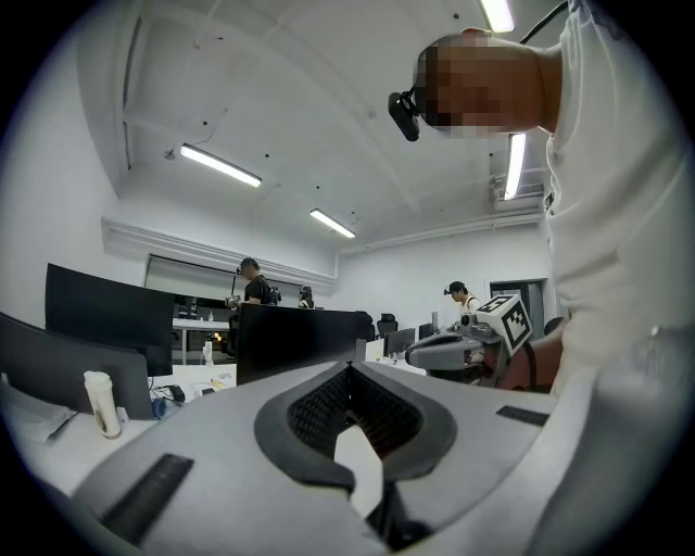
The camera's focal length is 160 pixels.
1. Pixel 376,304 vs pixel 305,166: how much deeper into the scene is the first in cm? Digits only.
152
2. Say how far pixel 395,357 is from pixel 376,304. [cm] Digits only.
251
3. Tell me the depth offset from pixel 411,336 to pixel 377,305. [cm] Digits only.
203
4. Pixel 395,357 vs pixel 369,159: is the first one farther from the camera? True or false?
False.
